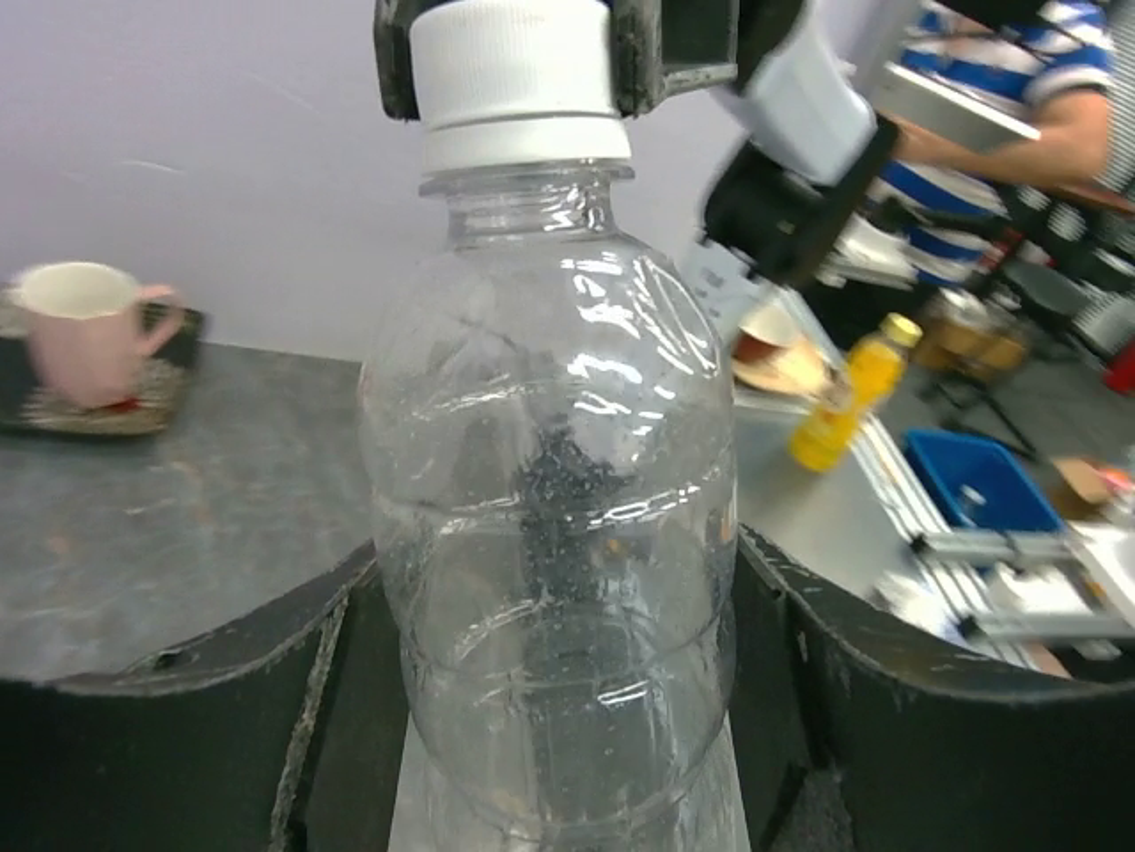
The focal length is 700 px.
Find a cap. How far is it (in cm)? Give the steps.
Position in the image: (509, 71)
Endpoints: (415, 89), (610, 74)
Apparent size = sqrt((610 - 415)^2 + (89 - 74)^2) = 196 px
True size ≈ 2.7 cm
Depth = focal length * true size / apparent size = 700 * 2.7 / 196 = 9.6 cm
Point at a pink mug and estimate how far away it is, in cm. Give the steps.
Position in the image: (89, 345)
Endpoints: (28, 346), (181, 308)
Apparent size = sqrt((181 - 28)^2 + (346 - 308)^2) = 158 px
True size ≈ 13.4 cm
Depth = focal length * true size / apparent size = 700 * 13.4 / 158 = 59.4 cm
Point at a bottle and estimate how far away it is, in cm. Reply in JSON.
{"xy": [545, 389], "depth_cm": 8.8}
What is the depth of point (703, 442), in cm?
9.7
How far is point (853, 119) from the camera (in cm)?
43.1
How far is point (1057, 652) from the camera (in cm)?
84.2
